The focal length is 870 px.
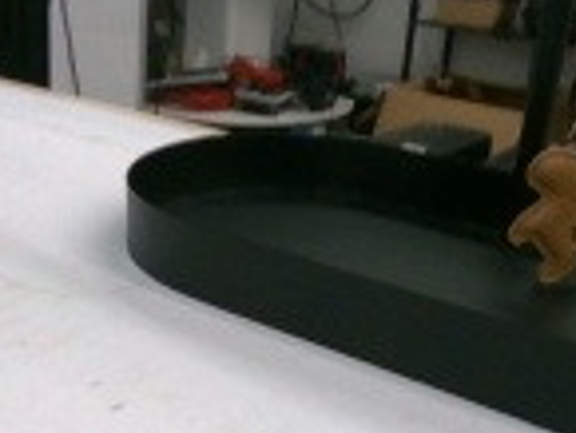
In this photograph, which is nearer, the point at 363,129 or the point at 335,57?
the point at 363,129

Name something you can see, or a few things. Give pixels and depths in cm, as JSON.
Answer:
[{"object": "tray", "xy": [415, 303], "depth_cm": 26.8}]

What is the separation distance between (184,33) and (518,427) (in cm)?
307.5

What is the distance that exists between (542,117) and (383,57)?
10.290 feet

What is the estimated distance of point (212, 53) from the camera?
10.496 feet

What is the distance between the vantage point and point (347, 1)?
3.455 metres

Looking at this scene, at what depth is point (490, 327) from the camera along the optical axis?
25.6cm

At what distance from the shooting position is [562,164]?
1.075 ft

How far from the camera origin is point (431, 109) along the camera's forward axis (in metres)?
2.654

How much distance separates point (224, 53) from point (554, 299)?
2.918m

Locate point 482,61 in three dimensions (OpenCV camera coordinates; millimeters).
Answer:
(679, -542, 3148)

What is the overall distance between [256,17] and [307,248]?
9.716 feet

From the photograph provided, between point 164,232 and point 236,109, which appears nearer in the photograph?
point 164,232

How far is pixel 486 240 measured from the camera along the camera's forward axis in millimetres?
404

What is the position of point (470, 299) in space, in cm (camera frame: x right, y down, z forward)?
(7.0, 3.3, 34.2)

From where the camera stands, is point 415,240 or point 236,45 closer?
point 415,240

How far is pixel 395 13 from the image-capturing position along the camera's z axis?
3.384 meters

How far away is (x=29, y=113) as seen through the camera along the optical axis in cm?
58.8
